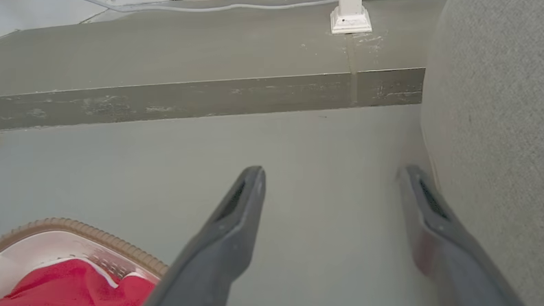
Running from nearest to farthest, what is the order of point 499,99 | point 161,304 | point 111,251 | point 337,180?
point 161,304 < point 499,99 < point 111,251 < point 337,180

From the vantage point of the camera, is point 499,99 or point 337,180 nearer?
point 499,99

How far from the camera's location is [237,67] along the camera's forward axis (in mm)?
572

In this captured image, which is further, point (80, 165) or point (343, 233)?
point (80, 165)

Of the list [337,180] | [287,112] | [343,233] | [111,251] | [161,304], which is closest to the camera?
[161,304]

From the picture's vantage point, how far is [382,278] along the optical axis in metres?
0.37

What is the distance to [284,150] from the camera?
529mm

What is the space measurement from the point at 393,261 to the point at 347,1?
1.423 feet

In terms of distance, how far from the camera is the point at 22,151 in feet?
2.09

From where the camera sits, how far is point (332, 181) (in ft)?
1.55

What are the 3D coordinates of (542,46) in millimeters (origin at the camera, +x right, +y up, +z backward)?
(145, 57, -160)

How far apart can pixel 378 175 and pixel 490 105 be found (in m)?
0.27

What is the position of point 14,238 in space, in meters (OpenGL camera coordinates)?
(-0.227, -0.076, -0.326)

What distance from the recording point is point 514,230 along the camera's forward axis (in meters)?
0.17

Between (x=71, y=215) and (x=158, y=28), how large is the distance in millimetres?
397

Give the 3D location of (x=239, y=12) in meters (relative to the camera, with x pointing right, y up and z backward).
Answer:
(-0.066, 0.294, -0.712)

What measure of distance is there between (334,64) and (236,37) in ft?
0.68

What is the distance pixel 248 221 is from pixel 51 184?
0.59 m

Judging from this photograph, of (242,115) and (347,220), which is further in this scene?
(242,115)

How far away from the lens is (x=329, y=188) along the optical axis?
0.47m

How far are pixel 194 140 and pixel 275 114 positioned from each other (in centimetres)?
14.1

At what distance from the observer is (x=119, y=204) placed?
51.9 centimetres

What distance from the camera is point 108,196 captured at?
532 millimetres
